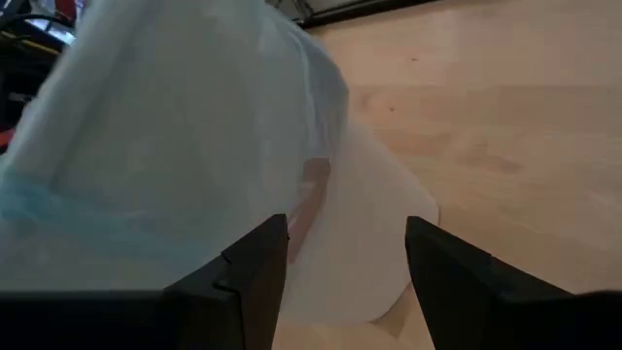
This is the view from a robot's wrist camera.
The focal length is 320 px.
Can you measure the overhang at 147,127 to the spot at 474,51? about 34.2 cm
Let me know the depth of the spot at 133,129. about 12.4 cm
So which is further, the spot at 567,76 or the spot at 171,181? the spot at 567,76
